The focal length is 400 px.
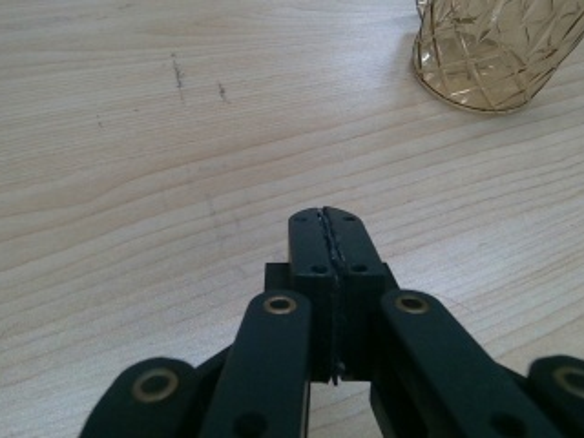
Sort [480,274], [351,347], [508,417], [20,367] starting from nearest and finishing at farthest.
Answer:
1. [508,417]
2. [351,347]
3. [20,367]
4. [480,274]

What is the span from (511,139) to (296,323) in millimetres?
184

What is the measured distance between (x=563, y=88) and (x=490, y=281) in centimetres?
13.9

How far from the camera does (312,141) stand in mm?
195

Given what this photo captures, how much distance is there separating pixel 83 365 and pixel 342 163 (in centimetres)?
13.5

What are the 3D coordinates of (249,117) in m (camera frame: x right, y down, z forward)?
(-0.022, -0.051, 0.201)

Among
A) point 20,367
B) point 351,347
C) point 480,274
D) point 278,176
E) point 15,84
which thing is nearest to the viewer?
point 351,347

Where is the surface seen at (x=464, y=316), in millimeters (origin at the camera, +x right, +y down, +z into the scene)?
(66, 37, 153)

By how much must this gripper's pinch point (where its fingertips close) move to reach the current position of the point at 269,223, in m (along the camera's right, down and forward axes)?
(-0.016, -0.006, 0.056)

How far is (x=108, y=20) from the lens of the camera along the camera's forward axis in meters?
0.235

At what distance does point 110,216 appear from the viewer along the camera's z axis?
0.548 feet

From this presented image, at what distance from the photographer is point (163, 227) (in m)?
0.166

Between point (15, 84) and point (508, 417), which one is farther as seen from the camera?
point (15, 84)

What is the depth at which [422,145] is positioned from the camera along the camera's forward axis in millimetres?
198

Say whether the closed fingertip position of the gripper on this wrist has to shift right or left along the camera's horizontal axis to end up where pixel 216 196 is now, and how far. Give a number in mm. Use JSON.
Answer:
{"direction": "left", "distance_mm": 40}

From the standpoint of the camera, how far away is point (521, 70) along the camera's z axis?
189mm

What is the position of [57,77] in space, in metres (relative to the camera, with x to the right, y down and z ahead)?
(-0.126, -0.076, 0.208)

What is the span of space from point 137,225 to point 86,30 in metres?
0.143

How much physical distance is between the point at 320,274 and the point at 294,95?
0.496 feet

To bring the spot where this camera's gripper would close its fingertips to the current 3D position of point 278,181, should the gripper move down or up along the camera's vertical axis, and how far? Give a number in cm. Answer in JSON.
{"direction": "up", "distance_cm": 2.5}

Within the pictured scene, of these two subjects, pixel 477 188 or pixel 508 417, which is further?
pixel 477 188

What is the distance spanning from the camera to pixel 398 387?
6.8 cm

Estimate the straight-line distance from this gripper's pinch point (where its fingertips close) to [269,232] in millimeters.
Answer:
56

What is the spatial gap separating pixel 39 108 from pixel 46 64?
34 millimetres

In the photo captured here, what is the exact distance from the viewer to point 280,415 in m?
0.050

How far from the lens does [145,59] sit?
0.219 m

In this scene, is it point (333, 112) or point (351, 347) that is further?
point (333, 112)
